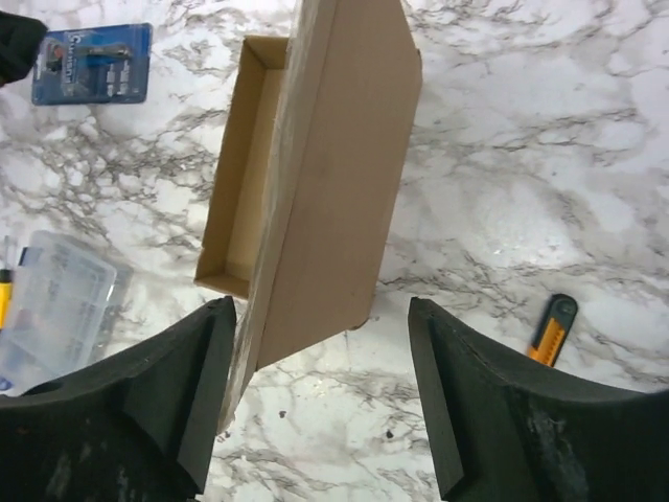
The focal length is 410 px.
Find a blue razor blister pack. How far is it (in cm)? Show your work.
Position in the image: (94, 65)
Edges: (91, 29), (92, 103)
Size in the image = √((92 - 91)² + (103 - 29)²) = 74 px
True size ≈ 10.1 cm
Depth = focal length · true size / size in the image = 410 · 10.1 / 74 = 56.0 cm
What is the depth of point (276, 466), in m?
0.471
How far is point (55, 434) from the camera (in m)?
0.057
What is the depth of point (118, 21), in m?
0.538
